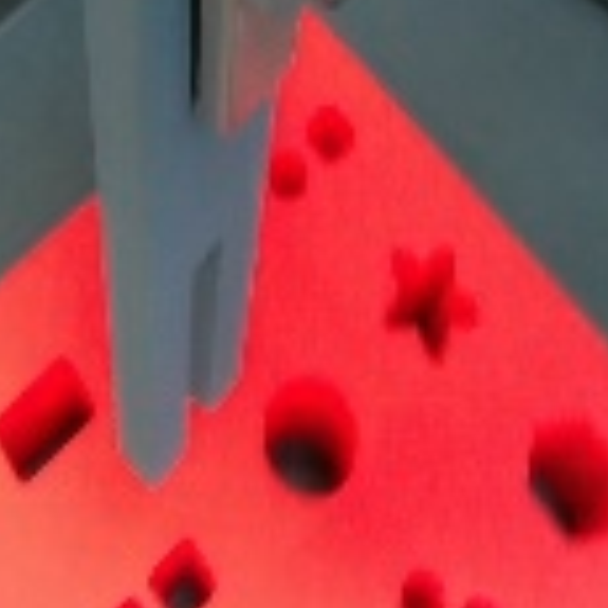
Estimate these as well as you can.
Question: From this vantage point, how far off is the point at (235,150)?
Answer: 0.171 m

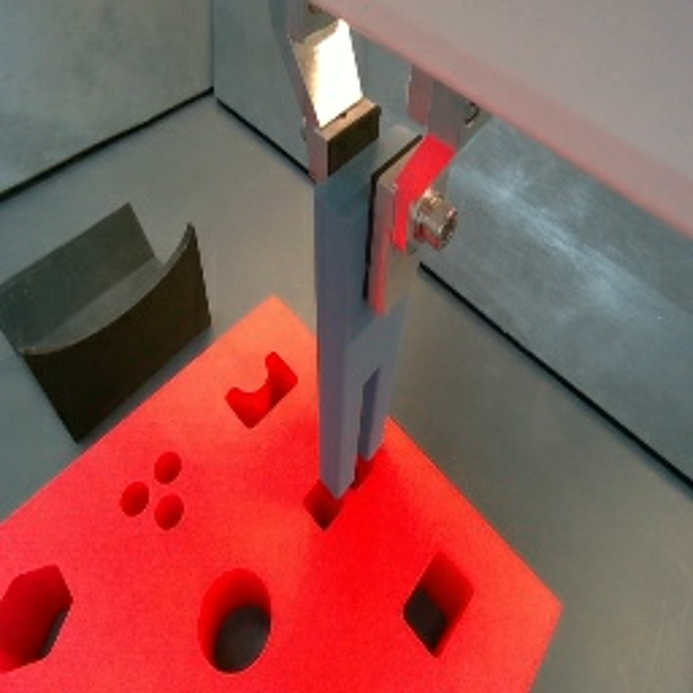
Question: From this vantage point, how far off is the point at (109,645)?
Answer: 0.192 m

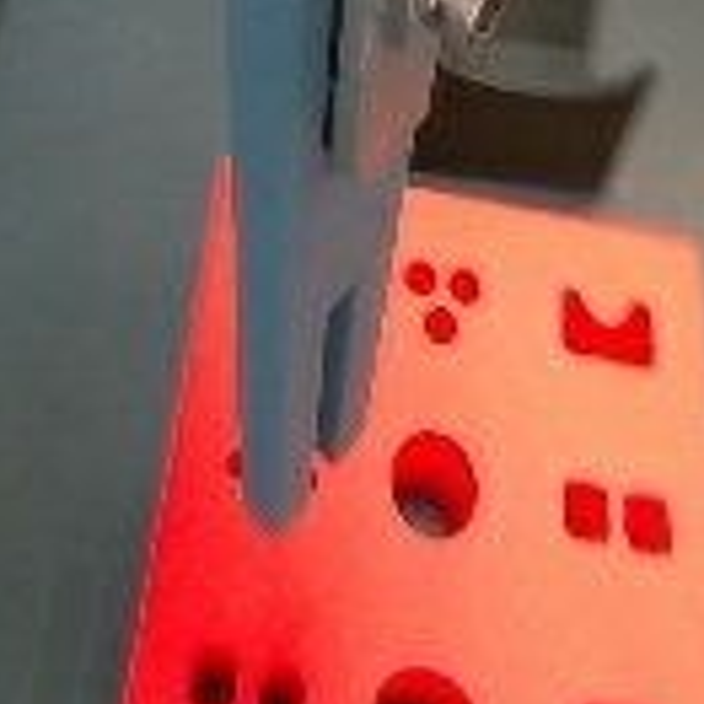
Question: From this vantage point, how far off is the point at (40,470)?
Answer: 0.382 m

